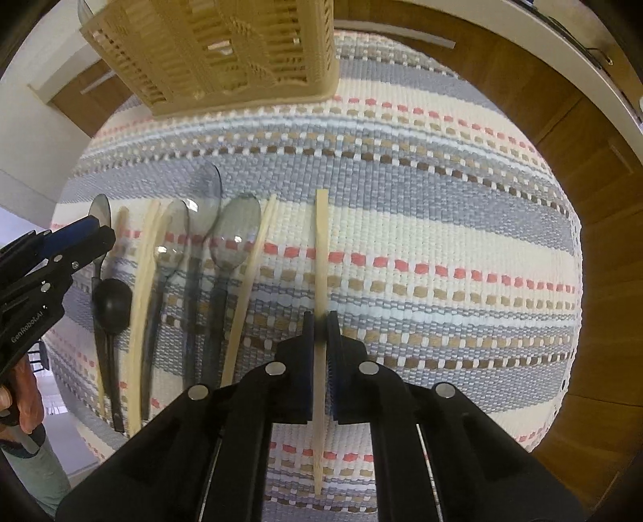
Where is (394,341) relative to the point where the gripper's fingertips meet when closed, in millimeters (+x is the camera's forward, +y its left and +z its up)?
(3, -41, -10)

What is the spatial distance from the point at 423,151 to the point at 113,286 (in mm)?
251

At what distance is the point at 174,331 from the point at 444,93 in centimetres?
28.4

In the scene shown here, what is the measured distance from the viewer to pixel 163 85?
132mm

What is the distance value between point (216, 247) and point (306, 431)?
0.13 m

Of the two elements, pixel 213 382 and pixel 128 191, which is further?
pixel 128 191

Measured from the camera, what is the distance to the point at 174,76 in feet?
0.41

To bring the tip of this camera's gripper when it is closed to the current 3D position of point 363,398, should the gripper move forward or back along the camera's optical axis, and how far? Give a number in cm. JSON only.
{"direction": "back", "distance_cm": 5.8}

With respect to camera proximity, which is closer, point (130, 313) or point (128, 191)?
point (130, 313)

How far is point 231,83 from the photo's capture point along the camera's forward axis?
0.462 feet

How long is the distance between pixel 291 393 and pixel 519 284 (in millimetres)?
163

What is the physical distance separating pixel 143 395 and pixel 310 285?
15.6cm

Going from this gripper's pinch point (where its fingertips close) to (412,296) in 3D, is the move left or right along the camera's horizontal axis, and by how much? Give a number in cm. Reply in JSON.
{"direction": "right", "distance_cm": 5.2}

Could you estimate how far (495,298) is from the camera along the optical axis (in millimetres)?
132

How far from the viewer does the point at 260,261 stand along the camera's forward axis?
144 mm

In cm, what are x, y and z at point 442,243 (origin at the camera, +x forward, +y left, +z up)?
(14.0, -7.5, 1.1)

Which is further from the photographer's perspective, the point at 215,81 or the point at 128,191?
the point at 128,191

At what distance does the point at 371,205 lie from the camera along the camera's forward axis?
14.7 cm

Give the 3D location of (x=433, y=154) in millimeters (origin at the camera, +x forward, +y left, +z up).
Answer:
(150, -80, 76)

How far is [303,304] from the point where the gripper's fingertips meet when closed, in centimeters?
1.9

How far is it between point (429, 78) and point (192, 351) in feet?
0.95

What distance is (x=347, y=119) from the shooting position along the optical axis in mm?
159

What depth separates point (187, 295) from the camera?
0.14 metres

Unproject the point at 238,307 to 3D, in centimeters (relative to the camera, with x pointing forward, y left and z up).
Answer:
(13.9, 4.9, -2.8)

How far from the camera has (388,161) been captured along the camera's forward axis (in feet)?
0.49
